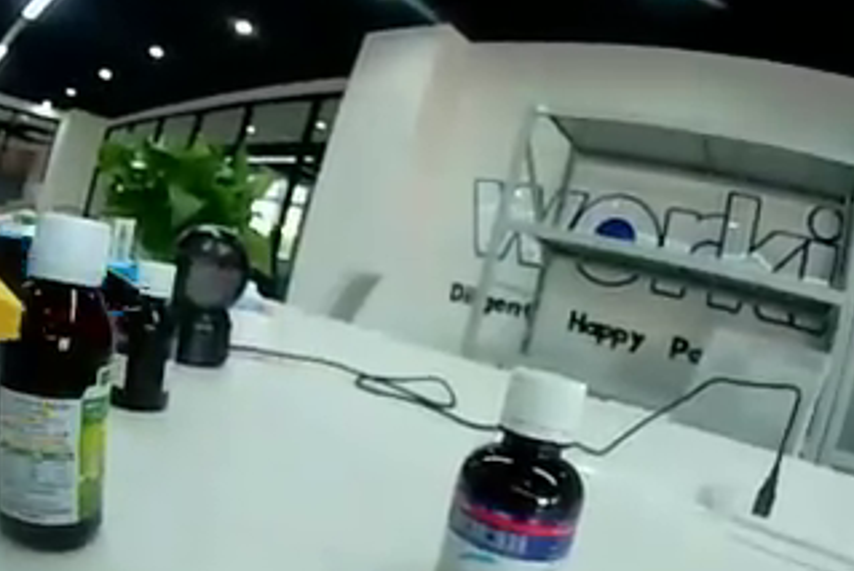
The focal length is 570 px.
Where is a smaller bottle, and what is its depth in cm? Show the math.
Location: (507, 529)
Edges: (452, 490), (580, 521)
Apparent size = √((580 - 452)² + (521 - 490)²) = 132 px
Actual size ≈ 4.6 cm
Distance = focal length × actual size / apparent size = 570 × 4.6 / 132 = 19.9 cm
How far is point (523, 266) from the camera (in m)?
2.828
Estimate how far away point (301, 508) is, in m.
0.269
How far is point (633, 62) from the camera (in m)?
2.689
